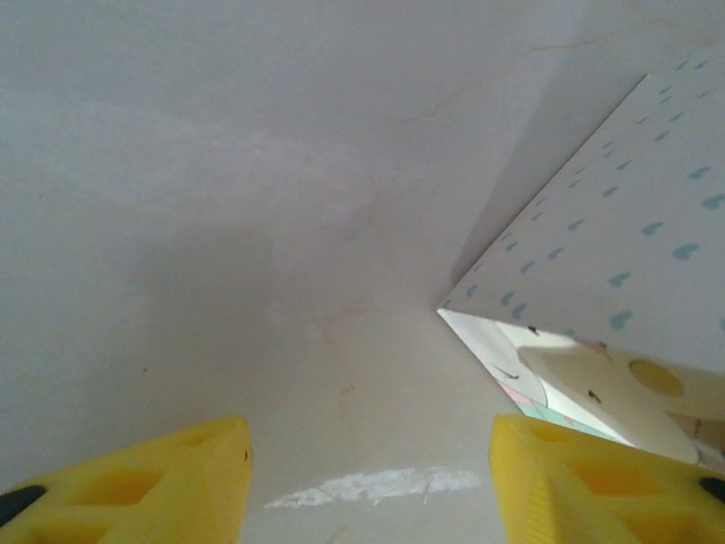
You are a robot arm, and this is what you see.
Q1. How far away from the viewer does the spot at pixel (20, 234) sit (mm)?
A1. I'd estimate 92 mm.

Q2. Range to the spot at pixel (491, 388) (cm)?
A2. Estimated at 12.9 cm.

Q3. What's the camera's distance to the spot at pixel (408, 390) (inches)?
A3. Close to 4.7 in.

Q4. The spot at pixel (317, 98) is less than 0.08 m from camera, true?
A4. no

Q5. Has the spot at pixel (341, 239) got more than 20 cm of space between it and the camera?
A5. no

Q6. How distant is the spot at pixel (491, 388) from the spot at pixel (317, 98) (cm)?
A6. Just about 9.3 cm.

